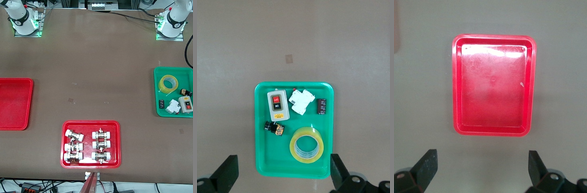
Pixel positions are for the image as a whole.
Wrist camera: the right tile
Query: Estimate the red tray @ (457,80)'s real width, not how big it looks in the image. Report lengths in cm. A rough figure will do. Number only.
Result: 26
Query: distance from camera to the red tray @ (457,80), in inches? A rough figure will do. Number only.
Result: 20
